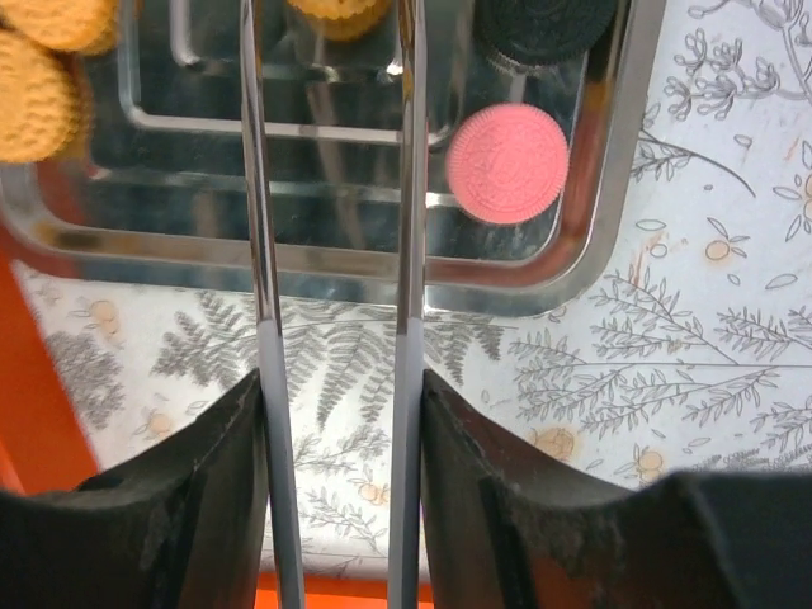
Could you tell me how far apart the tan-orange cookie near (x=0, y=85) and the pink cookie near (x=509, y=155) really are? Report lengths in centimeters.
They're about 19.3 centimeters apart.
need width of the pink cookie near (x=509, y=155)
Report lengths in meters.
Probably around 0.045 meters.
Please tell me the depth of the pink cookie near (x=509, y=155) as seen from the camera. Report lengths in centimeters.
That's 20.6 centimeters.
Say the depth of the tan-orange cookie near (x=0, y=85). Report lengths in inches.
That's 8.0 inches.
